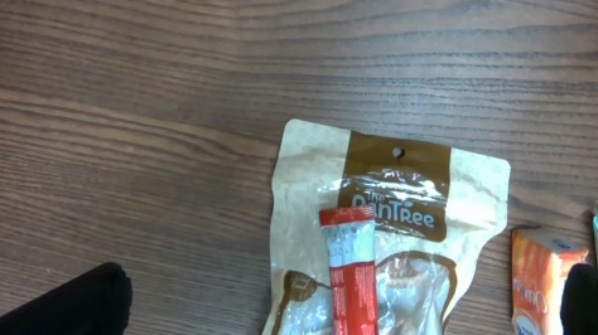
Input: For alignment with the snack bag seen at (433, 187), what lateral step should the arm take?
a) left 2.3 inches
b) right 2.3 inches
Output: b
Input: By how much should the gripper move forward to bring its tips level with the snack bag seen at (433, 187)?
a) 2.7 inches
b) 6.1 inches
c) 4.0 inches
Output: b
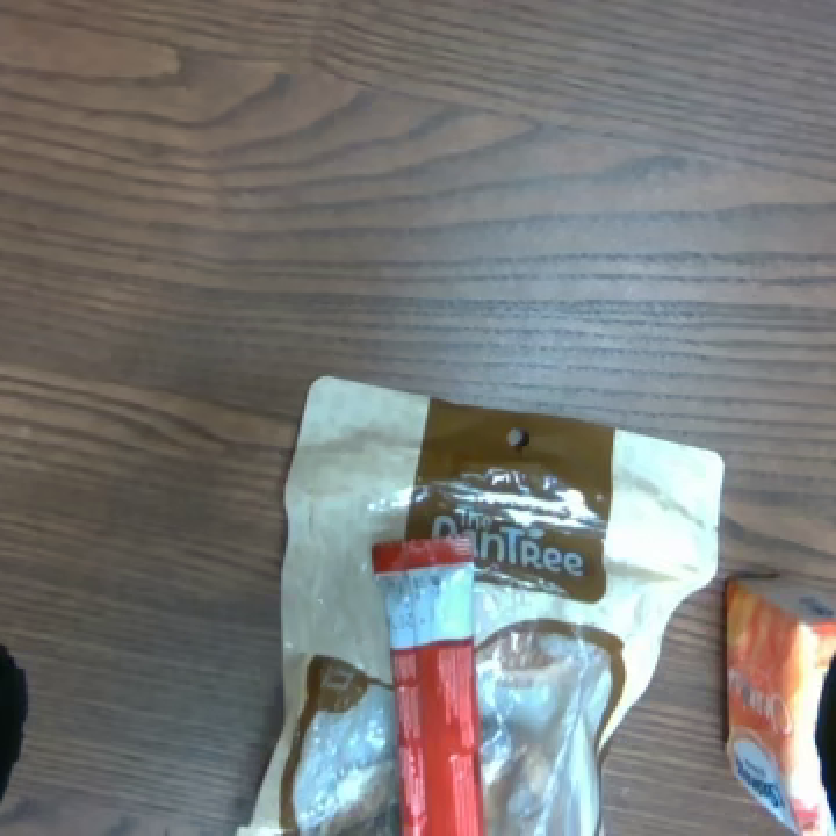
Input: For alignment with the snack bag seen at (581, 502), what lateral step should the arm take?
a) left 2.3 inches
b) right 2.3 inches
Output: b
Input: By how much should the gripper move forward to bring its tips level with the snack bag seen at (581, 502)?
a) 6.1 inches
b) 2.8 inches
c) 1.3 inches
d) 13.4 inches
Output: a
